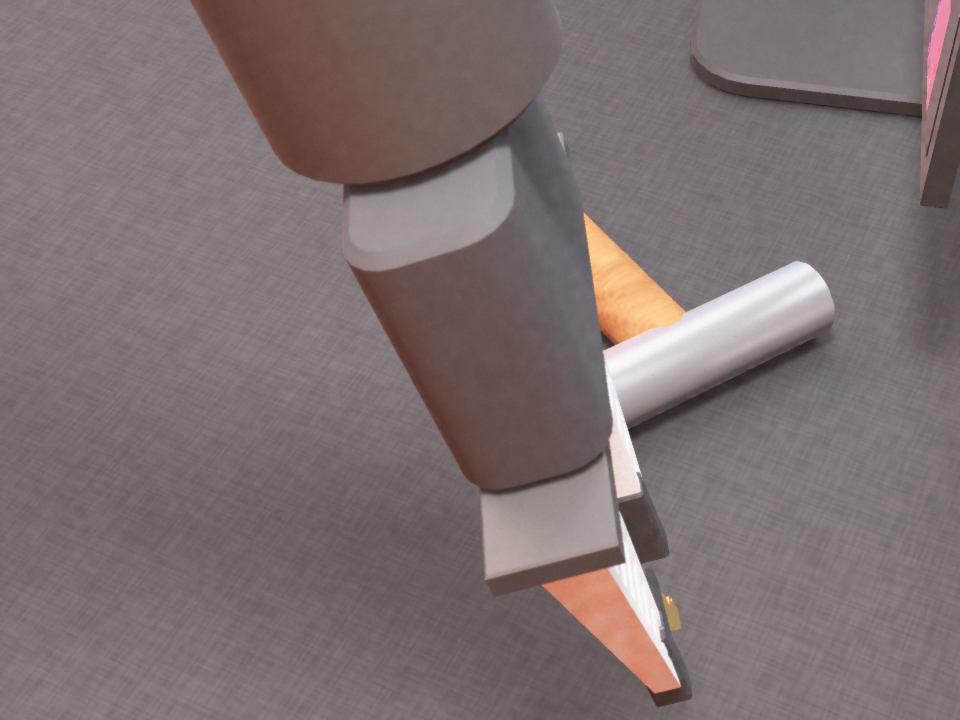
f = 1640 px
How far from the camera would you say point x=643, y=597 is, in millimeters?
Approximately 335 millimeters.

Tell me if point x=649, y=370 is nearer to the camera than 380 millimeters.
no

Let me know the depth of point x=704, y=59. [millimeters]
Somewhere near 668 millimeters.

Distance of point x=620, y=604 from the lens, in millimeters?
Point x=620, y=604 sits about 310 millimeters away.

